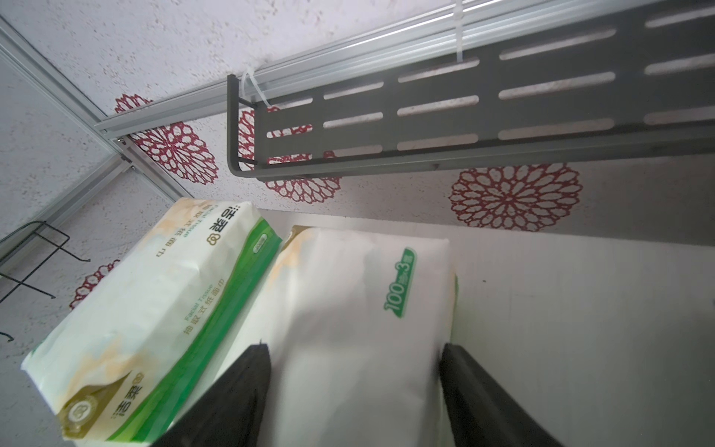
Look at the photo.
(1) Judging by the image, how wide do you think the white pack near [115, 370] is? Answer in meters. Round it. Return JSON.
Solution: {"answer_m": 0.08}
(2) If you measured from the camera, would the white pack near [115, 370] or the green tag near [396, 300] be closer? Return JSON.
Solution: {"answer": "green tag"}
(3) What is the distance between the camera and the grey wall rack near [601, 87]? Answer in meters. Round it. Return JSON.
Solution: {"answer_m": 0.19}
(4) How long would a straight line from the white pack near [115, 370] to the grey wall rack near [601, 87] be? Answer in meters. Round it. Return JSON.
Solution: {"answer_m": 0.35}
